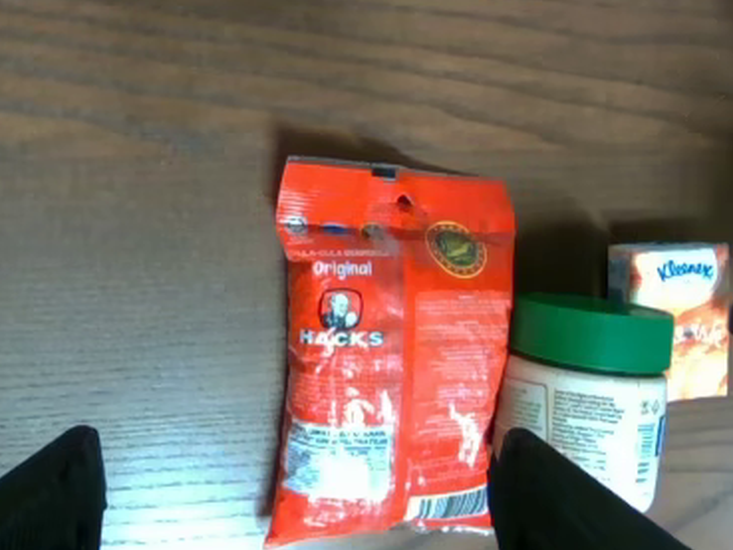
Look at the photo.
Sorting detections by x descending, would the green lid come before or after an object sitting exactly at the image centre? before
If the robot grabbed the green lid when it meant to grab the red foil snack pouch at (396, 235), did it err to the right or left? right
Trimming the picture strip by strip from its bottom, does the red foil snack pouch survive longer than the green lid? yes
